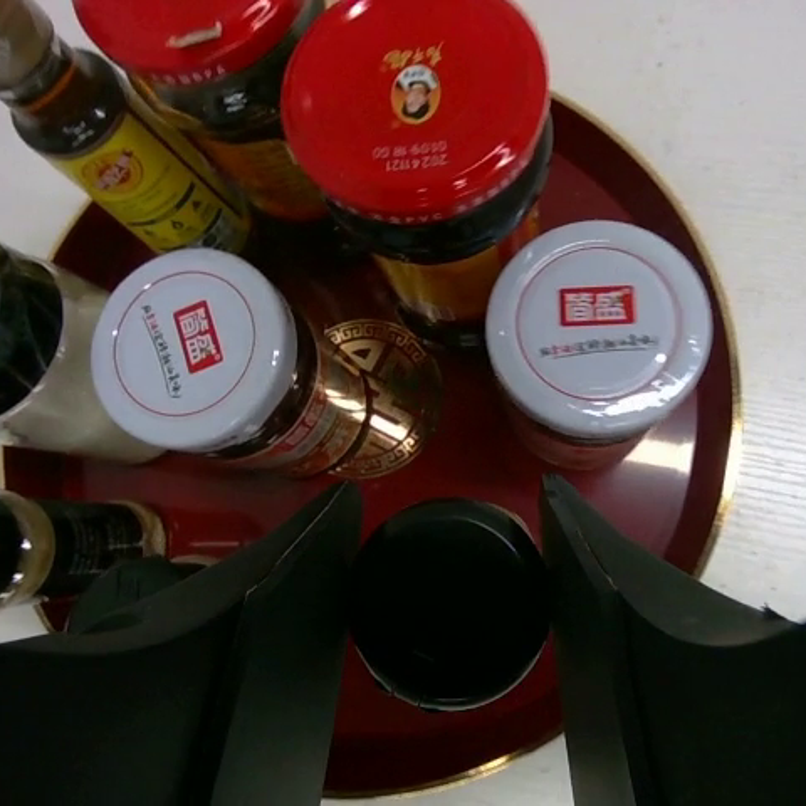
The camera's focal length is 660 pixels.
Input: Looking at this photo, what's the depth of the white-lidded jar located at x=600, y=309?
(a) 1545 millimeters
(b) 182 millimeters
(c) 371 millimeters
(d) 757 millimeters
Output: b
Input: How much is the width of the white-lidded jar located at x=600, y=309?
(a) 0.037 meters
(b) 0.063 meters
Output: b
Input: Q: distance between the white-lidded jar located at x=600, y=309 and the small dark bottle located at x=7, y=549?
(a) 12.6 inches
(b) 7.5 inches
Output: b
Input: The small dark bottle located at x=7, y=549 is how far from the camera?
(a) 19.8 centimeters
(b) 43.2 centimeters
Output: a
